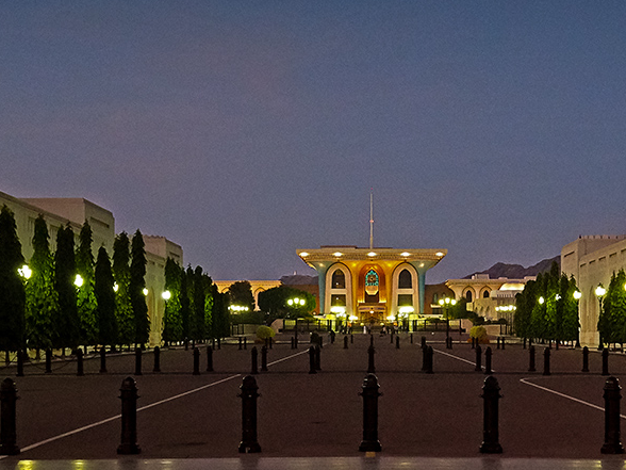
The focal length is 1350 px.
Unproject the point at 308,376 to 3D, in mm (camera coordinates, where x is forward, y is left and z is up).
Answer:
(39015, 130, -4052)

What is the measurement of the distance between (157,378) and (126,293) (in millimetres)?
33515

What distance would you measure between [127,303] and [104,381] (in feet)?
112

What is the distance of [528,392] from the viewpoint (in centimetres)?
3009

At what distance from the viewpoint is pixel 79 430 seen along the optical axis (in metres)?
19.5

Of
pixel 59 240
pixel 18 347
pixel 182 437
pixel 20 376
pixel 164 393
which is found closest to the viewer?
pixel 182 437

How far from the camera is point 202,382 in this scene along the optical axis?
36.0m

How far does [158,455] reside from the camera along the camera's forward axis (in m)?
15.6

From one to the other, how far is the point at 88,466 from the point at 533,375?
28226 millimetres

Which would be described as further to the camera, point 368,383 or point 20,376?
point 20,376

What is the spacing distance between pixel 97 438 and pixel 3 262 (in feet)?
105

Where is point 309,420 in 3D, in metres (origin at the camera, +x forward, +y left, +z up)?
(21.17, 0.05, -2.87)

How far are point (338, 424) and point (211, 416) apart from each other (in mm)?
2970

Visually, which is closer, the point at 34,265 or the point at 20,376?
the point at 20,376

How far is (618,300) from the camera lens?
73609 millimetres

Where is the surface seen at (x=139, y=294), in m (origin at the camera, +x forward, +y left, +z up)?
(73.34, 9.27, -3.19)

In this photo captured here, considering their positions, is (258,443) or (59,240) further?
(59,240)

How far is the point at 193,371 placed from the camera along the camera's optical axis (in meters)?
43.1

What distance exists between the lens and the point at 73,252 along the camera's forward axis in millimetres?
58951

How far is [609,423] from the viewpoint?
15.2m

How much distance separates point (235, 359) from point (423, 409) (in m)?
33.7

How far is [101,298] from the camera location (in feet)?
213

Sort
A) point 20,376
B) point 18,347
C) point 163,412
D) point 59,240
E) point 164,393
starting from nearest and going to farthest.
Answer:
point 163,412 → point 164,393 → point 20,376 → point 18,347 → point 59,240
